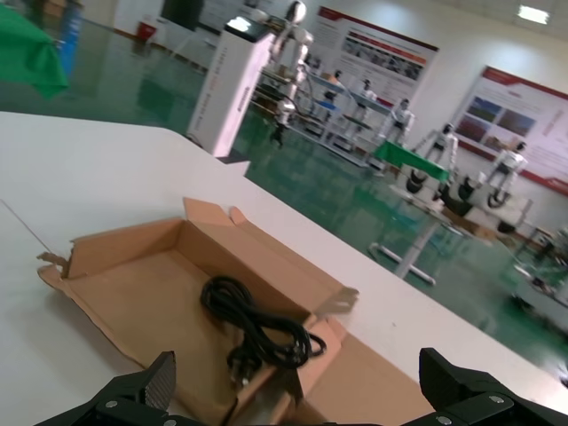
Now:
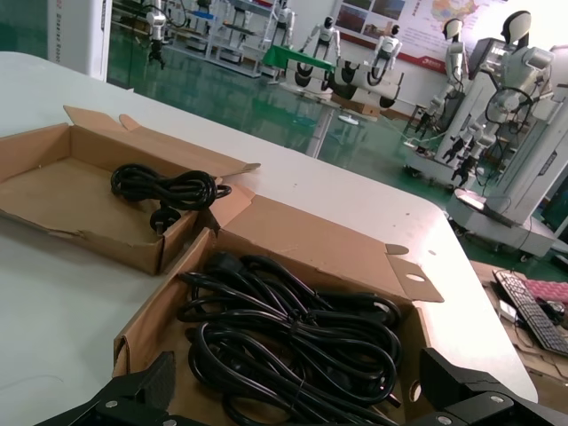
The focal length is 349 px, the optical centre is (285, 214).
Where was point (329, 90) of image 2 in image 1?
[440, 202]
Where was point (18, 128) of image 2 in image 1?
[140, 206]
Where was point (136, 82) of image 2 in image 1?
[253, 152]
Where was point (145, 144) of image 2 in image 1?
[246, 249]
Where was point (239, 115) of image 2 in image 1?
[339, 201]
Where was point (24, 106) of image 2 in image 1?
[153, 183]
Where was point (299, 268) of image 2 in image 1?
out of view
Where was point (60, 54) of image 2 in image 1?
[199, 125]
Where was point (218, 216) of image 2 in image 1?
[304, 377]
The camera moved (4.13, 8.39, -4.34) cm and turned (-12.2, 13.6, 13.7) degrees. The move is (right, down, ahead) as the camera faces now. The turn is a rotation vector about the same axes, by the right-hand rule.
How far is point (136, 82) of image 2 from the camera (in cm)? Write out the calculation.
In image 1: (253, 152)
Lens distortion: small
With the camera's turn undone = (253, 152) rotated by (12.2, -13.6, -13.7) degrees = (136, 87)
Disparity in y = 87 − 82 = 5 px, too small to triangulate
Estimated depth ≈ 319.5 cm
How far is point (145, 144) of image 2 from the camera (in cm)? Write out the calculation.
In image 1: (246, 249)
Lens distortion: small
With the camera's turn undone = (246, 249) rotated by (12.2, -13.6, -13.7) degrees = (160, 194)
Disparity in y = 194 − 144 = 50 px
Pixels from centre = 194 − 214 = -20 px
Depth = (focal length × move down − pixels from centre × move ahead) ÷ disparity = (349 × 8.39 − (-20) × (-4.34)) ÷ 50 = (2928.11 − 86.8) ÷ 50 = 2841.31 ÷ 50 = 56.8 cm
